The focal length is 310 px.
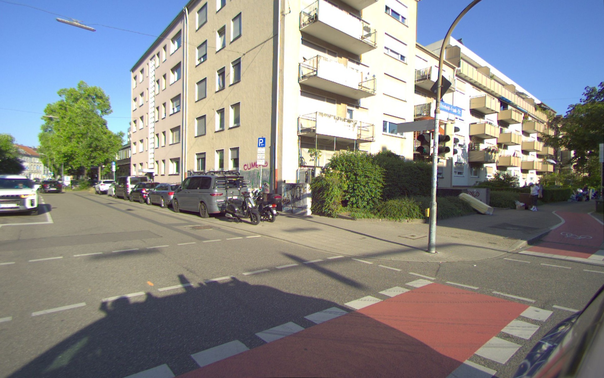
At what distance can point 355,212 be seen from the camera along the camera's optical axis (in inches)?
512

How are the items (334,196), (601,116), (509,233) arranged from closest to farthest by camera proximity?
(509,233), (334,196), (601,116)

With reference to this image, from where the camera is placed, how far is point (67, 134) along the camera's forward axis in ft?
144

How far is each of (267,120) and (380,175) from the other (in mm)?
7018

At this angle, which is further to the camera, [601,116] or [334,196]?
[601,116]

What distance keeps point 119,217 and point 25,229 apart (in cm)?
376

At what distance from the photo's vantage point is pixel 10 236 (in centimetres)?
833

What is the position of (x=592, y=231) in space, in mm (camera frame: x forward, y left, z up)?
(10913, -10304, -1547)

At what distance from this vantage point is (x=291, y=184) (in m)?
15.3

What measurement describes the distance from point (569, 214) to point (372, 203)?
10252 mm

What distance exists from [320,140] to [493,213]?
9.61 m

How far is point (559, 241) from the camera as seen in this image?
31.4 feet

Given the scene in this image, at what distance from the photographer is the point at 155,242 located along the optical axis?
7919mm

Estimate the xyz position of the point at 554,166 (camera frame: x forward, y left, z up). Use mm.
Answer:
(50536, -41533, 2956)

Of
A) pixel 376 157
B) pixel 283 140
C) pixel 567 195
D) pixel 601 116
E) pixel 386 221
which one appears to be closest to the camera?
pixel 386 221

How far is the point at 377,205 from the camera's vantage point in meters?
13.5

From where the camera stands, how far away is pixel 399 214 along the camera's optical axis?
41.2ft

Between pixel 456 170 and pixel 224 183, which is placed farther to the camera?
pixel 456 170

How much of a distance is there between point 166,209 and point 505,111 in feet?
130

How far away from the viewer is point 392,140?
2278cm

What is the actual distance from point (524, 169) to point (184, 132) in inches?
1838

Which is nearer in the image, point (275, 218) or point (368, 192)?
point (275, 218)

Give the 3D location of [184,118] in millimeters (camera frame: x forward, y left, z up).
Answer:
(26754, 9692, 5500)
